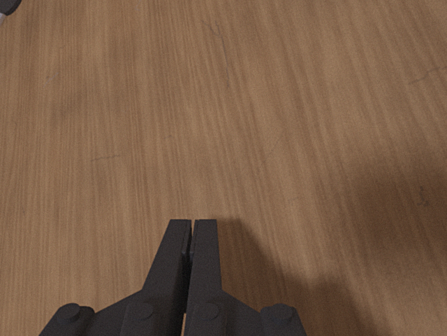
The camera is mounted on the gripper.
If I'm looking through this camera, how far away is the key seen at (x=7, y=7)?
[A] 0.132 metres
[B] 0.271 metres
[B] 0.271 metres

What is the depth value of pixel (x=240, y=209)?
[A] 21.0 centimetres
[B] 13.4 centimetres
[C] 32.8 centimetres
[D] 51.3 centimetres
[B] 13.4 centimetres

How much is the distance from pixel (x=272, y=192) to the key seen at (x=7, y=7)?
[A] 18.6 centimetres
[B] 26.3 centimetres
[B] 26.3 centimetres

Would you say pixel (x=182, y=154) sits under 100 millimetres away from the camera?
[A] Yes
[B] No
[B] No

